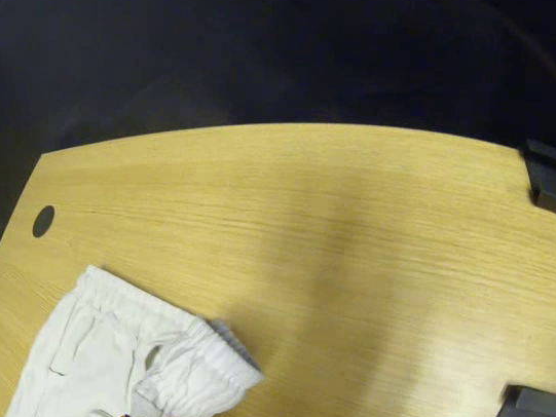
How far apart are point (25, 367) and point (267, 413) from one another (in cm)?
26.6

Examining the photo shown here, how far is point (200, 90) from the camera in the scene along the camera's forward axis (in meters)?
0.65

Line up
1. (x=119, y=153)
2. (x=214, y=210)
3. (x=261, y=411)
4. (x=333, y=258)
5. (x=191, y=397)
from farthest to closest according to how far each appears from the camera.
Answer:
(x=119, y=153) > (x=214, y=210) > (x=333, y=258) > (x=261, y=411) > (x=191, y=397)

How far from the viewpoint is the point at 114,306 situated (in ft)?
0.79

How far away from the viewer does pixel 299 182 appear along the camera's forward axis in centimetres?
26.7

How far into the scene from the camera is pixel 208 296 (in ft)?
0.77

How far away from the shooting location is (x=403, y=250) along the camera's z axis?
211 mm

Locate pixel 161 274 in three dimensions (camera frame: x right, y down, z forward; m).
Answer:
(-0.098, 0.064, 0.261)

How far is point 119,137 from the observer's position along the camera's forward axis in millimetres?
650

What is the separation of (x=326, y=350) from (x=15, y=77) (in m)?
0.62

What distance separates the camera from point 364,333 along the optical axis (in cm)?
18.9

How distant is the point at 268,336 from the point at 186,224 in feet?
0.44

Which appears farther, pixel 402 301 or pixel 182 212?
pixel 182 212

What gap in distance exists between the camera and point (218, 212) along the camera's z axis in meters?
0.28

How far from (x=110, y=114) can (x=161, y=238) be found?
19.21 inches

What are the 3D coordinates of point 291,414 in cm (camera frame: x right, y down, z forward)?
(2.1, 13.8, 17.0)

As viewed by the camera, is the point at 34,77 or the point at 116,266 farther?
the point at 34,77

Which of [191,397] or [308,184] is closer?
[191,397]

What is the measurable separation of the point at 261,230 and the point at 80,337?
19.5 centimetres

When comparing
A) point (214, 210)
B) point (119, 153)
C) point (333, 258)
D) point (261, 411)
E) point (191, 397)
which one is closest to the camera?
point (191, 397)

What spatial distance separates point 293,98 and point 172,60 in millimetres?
273

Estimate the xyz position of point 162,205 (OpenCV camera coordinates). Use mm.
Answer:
(-110, -4, 305)

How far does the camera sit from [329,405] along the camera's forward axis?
0.17 meters
